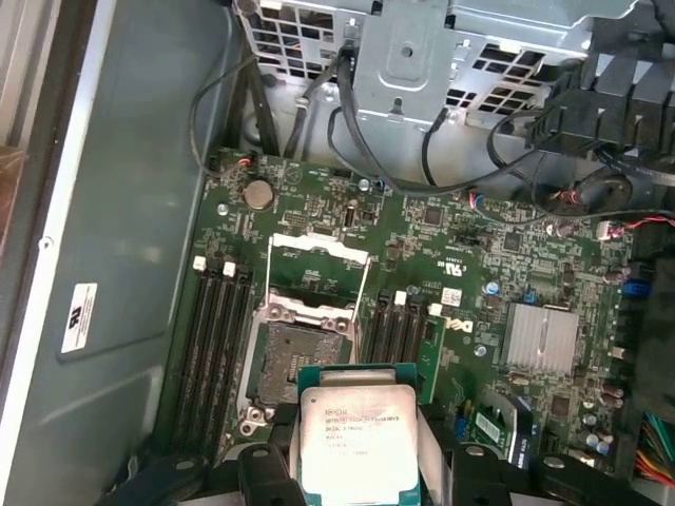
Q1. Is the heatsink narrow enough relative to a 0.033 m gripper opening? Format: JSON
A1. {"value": false}

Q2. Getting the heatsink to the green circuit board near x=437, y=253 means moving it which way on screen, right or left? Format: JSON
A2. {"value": "left"}

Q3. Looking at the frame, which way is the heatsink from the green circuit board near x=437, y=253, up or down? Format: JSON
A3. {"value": "down"}

